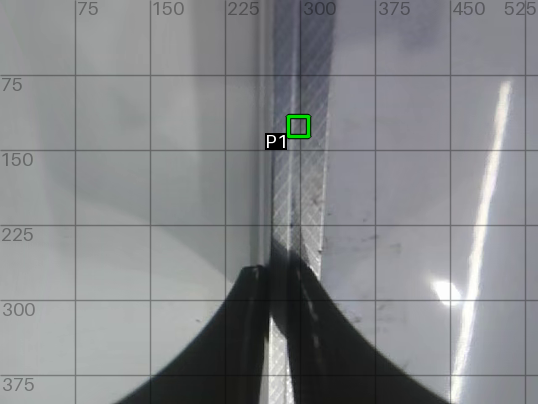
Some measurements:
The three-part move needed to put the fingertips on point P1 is 0.5 cm right, 5.0 cm up and 0.3 cm forward.
